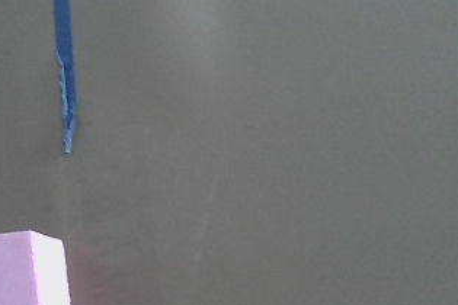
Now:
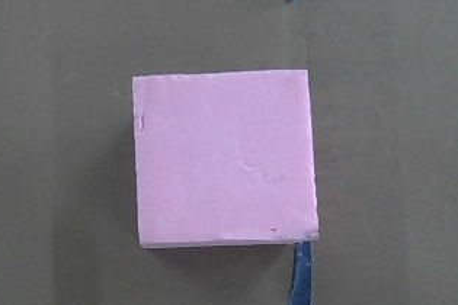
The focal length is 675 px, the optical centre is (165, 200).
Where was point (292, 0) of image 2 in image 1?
[67, 154]
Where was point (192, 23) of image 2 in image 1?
out of view
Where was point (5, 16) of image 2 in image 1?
out of view
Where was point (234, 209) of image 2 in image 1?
out of view
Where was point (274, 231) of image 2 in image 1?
out of view
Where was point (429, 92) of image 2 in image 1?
[179, 217]
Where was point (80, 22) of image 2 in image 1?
out of view
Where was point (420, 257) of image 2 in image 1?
out of view
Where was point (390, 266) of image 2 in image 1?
out of view
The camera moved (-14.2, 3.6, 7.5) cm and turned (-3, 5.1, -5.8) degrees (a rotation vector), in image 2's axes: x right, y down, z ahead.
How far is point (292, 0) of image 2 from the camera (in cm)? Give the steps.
Match in image 1: (67, 154)
Lens distortion: small
Without the rotation = (67, 154) rotated by (3, -5.1, 5.8) degrees = (11, 104)
Disparity in x = 11 - 292 = -281 px
Pixels from centre = 11 - 165 = -154 px
Depth = (focal length · move right - pixels from centre · move ahead) / disparity = (675 · (-14.2) - (-154) · 7.5) / (-281) = (-9585 - (-1155)) / (-281) = -8430 / (-281) = 30.0 cm
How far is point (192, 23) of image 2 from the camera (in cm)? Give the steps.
Match in image 1: out of view, so can't triangulate
Depth ≈ 30.0 cm
